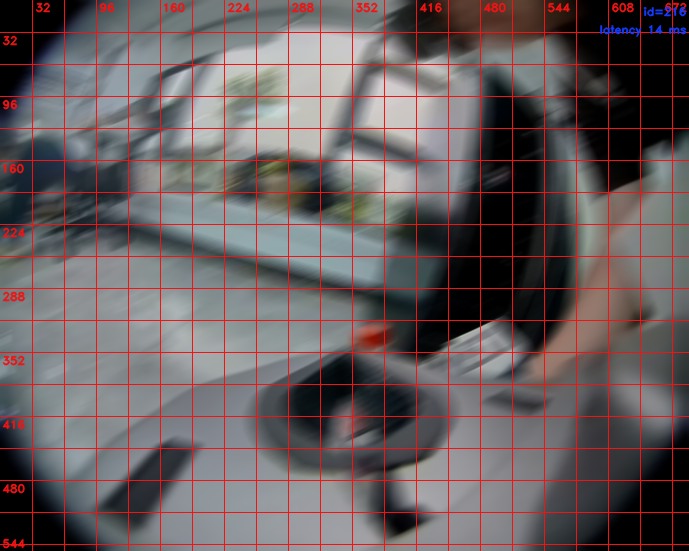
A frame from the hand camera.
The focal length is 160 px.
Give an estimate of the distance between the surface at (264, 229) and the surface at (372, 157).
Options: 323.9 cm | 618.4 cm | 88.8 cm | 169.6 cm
88.8 cm
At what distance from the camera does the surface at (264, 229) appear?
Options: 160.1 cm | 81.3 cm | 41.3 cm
81.3 cm
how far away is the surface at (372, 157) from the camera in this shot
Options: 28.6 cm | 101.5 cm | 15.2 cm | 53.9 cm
101.5 cm
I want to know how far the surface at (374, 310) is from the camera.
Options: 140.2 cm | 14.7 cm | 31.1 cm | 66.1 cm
66.1 cm
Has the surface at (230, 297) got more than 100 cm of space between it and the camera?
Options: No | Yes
No
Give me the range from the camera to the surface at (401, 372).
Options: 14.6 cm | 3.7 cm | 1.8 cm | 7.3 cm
7.3 cm
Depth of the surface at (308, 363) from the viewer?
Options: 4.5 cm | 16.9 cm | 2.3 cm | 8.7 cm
8.7 cm
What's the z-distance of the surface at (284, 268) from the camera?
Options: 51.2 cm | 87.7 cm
87.7 cm
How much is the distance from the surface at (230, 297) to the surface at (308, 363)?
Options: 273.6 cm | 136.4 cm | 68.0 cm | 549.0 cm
68.0 cm
